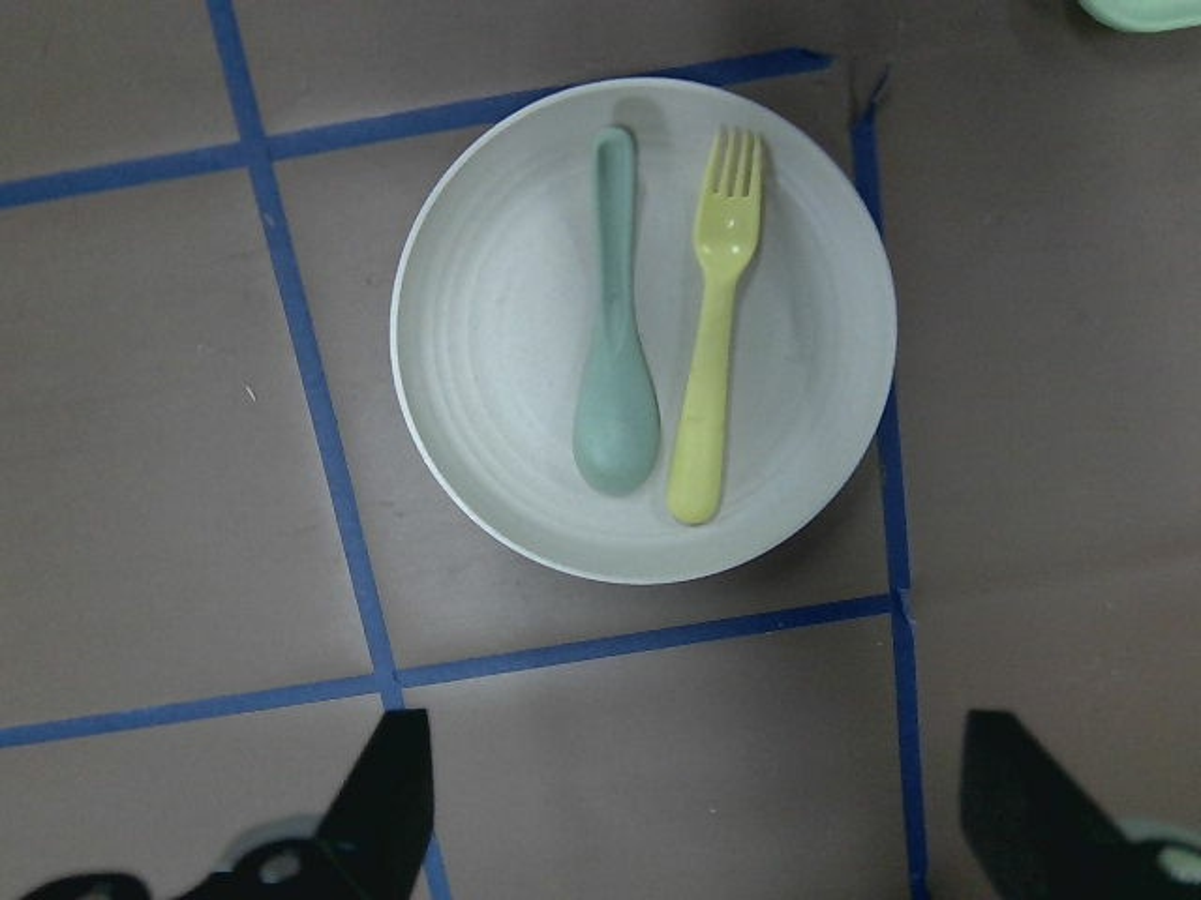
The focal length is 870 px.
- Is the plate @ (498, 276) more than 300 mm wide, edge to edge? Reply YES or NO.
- NO.
